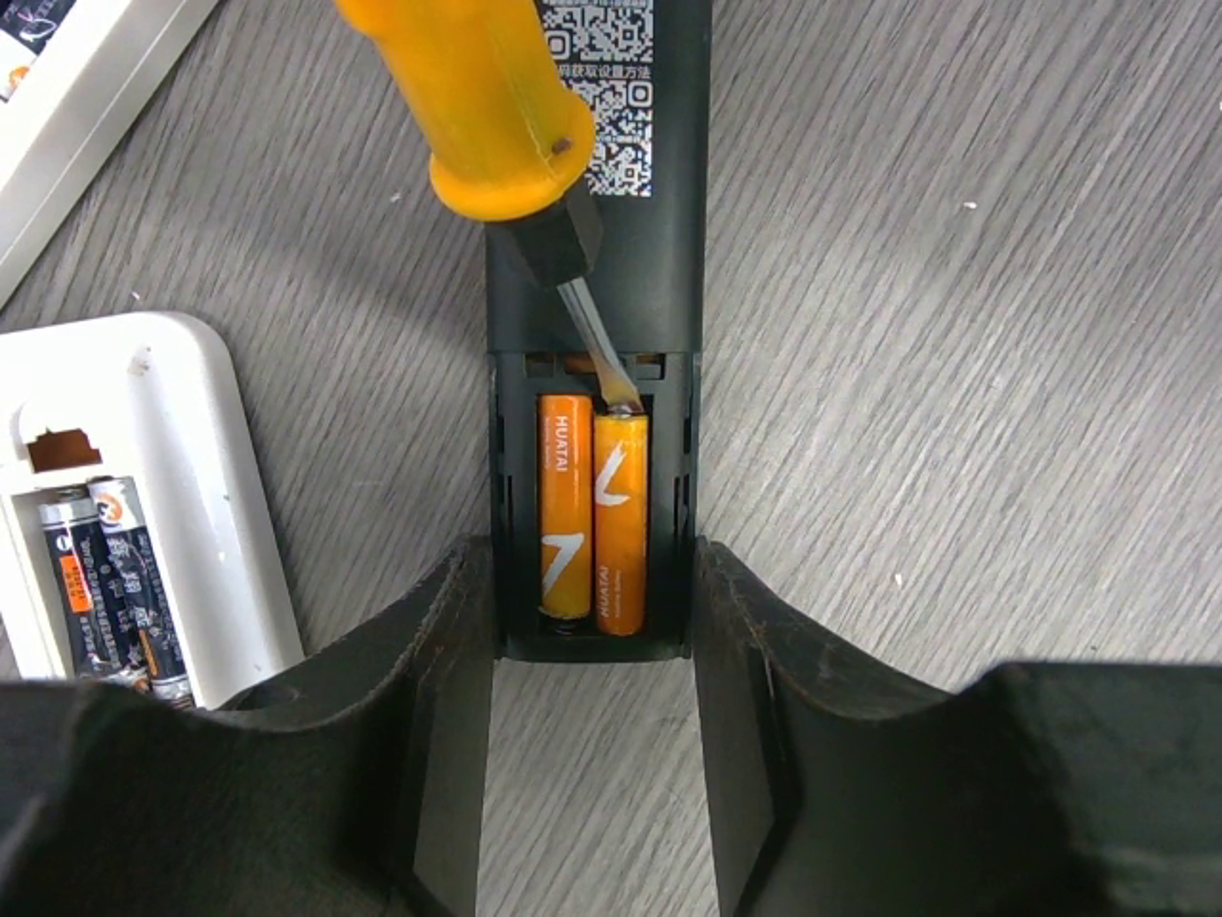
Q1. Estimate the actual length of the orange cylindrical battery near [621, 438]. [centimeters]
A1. Estimated 4.1 centimeters.

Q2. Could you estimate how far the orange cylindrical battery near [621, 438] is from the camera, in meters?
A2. About 0.136 meters from the camera.

